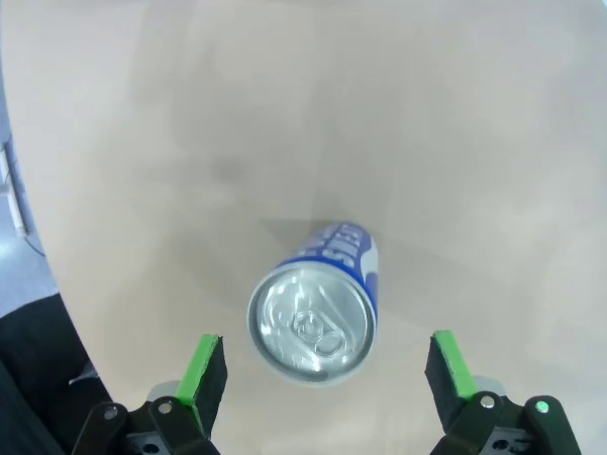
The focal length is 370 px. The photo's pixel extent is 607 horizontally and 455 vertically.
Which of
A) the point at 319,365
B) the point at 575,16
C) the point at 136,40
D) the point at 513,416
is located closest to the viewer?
the point at 513,416

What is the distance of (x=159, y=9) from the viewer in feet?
0.879

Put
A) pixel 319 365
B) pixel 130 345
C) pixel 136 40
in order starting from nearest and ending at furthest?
pixel 319 365
pixel 136 40
pixel 130 345

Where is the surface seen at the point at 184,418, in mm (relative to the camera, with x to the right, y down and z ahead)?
(-32, 51, 86)

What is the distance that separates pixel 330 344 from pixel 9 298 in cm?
217.4

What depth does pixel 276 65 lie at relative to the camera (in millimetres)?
256

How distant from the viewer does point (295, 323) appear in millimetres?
142

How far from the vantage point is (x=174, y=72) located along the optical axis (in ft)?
0.893

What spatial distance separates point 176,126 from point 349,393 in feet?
0.855

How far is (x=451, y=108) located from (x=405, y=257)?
0.112 metres

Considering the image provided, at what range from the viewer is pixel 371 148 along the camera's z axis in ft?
0.823

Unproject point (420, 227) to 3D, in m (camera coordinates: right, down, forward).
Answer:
(0.083, 0.000, 0.251)

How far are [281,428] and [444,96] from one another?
30.5cm

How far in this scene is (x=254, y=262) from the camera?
27.9cm

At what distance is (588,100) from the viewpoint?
210mm

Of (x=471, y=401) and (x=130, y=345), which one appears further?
(x=130, y=345)

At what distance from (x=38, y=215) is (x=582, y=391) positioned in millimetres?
569

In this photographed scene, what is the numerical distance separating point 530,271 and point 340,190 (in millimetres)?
158

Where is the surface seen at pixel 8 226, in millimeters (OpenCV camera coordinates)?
(-1538, -17, 1471)

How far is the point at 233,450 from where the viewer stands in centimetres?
31.1

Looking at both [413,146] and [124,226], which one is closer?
[413,146]

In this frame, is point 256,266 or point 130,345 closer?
point 256,266

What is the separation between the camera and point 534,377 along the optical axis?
0.807 feet
